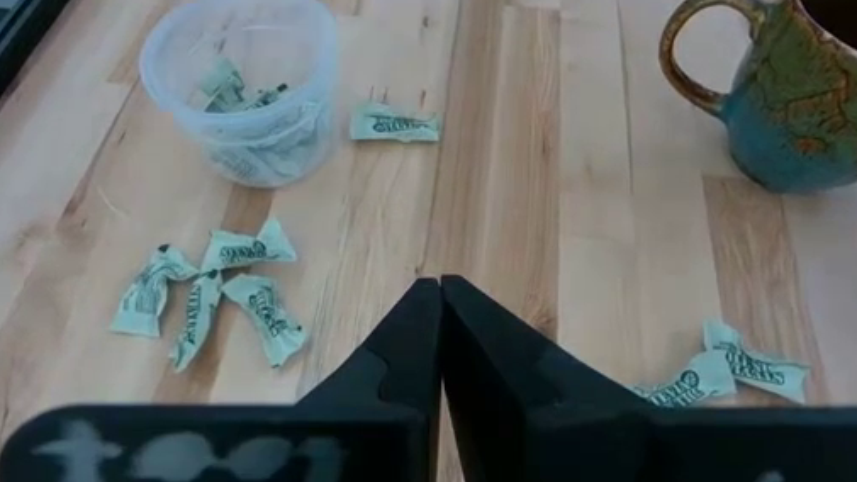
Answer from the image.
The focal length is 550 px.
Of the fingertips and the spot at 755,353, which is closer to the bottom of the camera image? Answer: the spot at 755,353
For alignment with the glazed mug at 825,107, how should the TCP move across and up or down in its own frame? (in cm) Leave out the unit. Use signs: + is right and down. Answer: [19.5, -1.1]
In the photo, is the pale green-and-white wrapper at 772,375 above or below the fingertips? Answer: below
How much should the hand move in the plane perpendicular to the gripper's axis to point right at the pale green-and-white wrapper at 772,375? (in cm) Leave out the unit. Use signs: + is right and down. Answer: [17.5, 11.4]
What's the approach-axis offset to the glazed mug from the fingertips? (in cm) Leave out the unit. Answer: 16.4
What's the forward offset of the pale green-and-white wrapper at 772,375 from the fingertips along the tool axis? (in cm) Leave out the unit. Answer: 12.7
